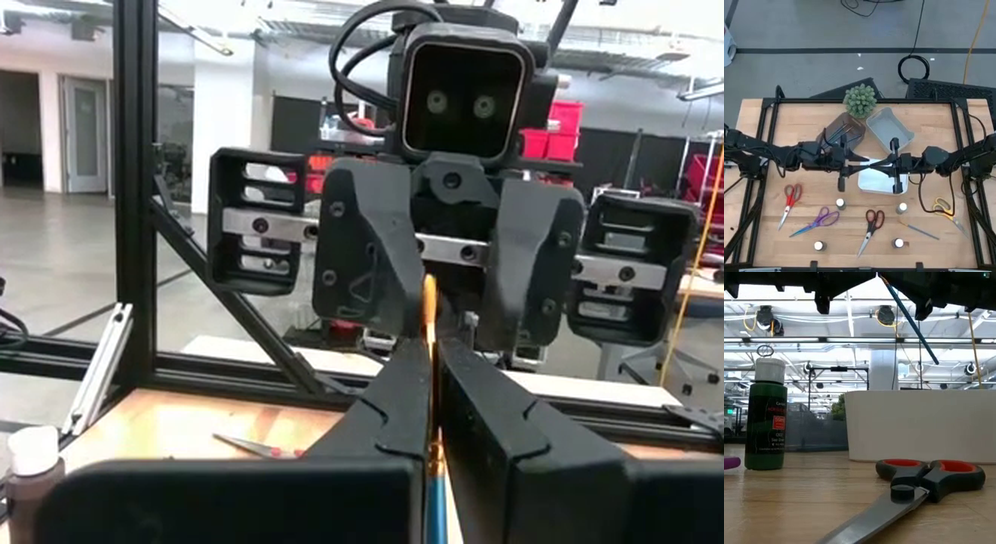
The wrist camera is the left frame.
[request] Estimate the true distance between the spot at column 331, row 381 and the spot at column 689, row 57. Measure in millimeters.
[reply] Around 4975 mm
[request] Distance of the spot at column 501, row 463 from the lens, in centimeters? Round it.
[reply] Around 6 cm
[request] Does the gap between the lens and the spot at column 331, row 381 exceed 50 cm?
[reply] Yes
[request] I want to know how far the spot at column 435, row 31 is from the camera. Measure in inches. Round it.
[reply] Around 7 in
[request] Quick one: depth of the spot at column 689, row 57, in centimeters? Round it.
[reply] Around 411 cm
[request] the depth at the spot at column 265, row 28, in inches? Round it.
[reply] Around 181 in
